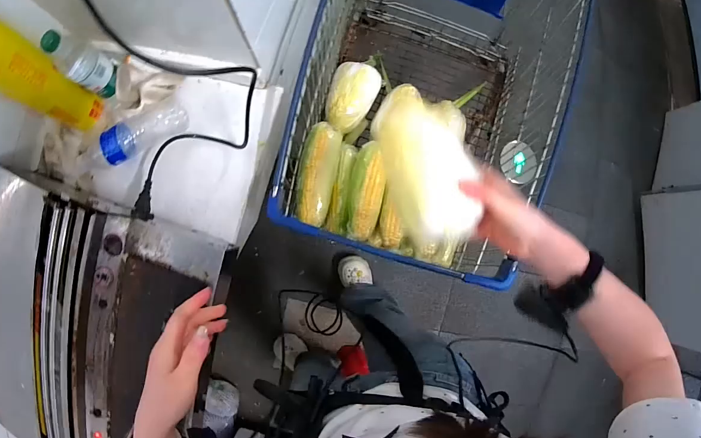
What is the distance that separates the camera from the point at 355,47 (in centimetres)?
90.1

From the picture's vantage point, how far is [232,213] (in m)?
0.558

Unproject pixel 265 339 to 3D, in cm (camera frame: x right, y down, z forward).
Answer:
(-32.8, 46.4, 133.5)

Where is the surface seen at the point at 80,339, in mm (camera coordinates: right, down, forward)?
(-377, 171, 387)

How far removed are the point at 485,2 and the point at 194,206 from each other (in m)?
0.800

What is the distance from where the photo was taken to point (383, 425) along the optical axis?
34.6cm

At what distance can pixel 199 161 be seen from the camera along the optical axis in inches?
21.86

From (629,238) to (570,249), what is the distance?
4.939 feet

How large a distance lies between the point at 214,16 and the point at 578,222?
1.614 meters

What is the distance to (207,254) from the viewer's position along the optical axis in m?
0.471

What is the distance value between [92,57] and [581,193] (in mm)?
1810

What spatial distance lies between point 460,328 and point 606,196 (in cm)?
95.2

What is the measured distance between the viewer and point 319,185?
64.8cm

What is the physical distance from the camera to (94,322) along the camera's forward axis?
0.420 m

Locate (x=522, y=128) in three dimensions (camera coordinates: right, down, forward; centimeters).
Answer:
(35.6, -18.6, 68.9)

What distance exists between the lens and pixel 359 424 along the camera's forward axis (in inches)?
14.34

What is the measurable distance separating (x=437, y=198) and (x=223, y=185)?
0.355 m

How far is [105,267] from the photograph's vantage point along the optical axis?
1.407 feet
